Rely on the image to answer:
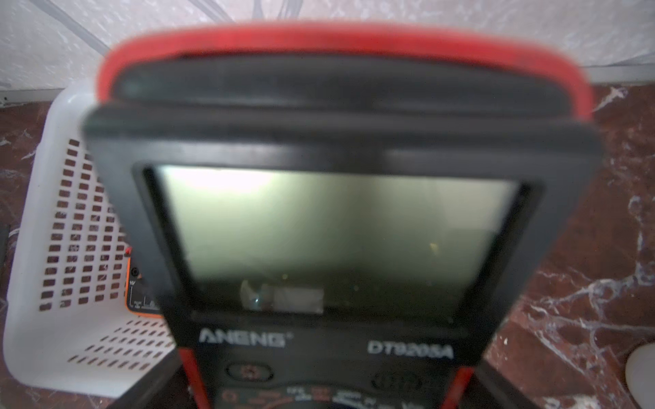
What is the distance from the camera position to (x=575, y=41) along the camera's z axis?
0.892 ft

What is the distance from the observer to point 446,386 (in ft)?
0.20

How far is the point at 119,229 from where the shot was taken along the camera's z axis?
27.6 centimetres

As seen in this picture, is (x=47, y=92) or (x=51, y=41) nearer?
(x=51, y=41)

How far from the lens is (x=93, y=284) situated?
0.824 feet

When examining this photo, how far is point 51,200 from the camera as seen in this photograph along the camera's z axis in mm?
225

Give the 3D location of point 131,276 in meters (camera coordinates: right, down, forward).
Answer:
(-0.211, 0.074, 0.258)

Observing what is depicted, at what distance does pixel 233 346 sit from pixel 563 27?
417 mm

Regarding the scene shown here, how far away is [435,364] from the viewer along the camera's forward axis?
62mm

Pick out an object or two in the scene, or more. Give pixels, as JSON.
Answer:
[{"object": "red-and-black multimeter", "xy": [340, 219]}]

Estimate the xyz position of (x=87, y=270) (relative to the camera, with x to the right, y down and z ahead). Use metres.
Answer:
(-0.251, 0.065, 0.249)

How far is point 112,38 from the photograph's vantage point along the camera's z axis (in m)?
0.30

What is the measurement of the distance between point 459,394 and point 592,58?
43.9 cm

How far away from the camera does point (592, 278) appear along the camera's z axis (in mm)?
247

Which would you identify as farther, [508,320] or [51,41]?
[51,41]

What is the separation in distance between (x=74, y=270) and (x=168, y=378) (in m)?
0.28

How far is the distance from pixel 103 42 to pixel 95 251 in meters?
0.26

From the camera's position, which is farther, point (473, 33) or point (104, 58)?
point (104, 58)
